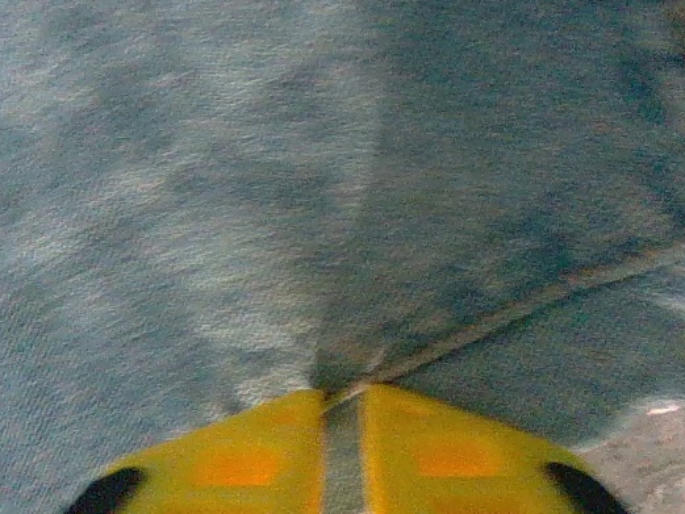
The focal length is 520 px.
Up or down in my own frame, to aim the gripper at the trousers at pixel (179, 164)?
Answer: up
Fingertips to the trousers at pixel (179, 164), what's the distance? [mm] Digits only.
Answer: 54
